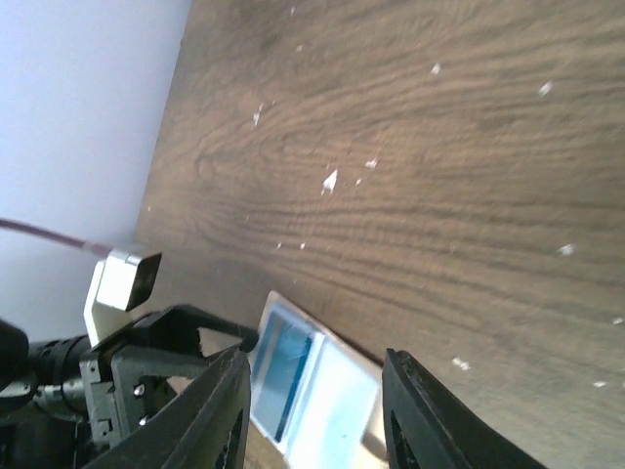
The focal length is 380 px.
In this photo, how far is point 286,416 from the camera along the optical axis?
0.284 meters

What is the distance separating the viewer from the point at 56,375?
0.273 metres

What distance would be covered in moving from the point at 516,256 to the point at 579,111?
7.6 cm

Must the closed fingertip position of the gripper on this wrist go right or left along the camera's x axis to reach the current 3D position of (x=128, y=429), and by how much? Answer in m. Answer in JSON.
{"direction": "left", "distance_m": 0.118}

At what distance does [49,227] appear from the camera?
2.150 feet

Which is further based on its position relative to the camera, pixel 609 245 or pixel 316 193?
pixel 316 193

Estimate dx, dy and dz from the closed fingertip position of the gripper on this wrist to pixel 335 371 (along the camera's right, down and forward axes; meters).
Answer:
(0.015, 0.057, 0.159)

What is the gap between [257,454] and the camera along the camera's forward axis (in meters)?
0.315

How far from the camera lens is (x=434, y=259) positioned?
22.6 centimetres

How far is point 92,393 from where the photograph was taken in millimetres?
249

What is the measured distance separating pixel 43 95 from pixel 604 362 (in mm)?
793

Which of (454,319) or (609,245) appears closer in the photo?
(609,245)

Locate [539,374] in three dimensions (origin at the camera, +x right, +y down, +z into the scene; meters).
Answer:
(0.106, 0.065, 0.174)

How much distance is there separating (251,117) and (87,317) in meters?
0.271

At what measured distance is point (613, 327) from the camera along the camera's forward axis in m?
0.157

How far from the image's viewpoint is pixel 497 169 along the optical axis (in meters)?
0.208

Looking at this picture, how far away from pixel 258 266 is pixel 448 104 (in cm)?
21.8

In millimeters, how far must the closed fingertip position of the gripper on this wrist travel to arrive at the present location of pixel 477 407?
138

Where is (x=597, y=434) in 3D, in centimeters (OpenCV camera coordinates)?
(11.8, 8.2, 15.5)

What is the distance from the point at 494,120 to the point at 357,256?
0.122 meters

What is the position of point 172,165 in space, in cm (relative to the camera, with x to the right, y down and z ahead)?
(-22.0, -11.0, 60.5)

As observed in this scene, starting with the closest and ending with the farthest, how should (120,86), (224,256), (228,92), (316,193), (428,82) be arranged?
(428,82) → (316,193) → (224,256) → (228,92) → (120,86)

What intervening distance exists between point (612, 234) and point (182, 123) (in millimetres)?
585

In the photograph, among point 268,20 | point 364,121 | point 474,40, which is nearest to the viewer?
point 474,40

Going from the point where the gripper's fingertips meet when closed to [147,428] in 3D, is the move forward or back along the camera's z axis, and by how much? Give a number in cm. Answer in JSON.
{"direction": "back", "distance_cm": 3.6}

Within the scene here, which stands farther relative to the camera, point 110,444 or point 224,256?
point 224,256

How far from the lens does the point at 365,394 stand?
9.34 inches
